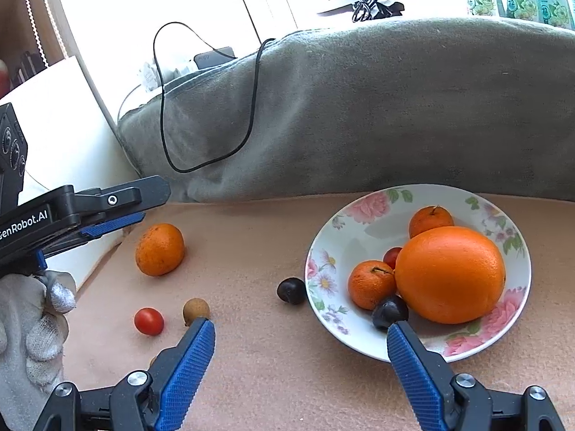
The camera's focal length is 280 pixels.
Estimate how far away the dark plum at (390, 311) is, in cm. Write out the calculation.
Real span: about 2.5 cm
Endpoints: (372, 323), (405, 303)
Span in the image = sqrt((405 - 372)^2 + (323 - 303)^2) = 39 px
Distance = focal length * real span / span in the image = 280 * 2.5 / 39 = 17.9 cm
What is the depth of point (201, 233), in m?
0.38
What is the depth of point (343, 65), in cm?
19.5
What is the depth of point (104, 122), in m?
0.39
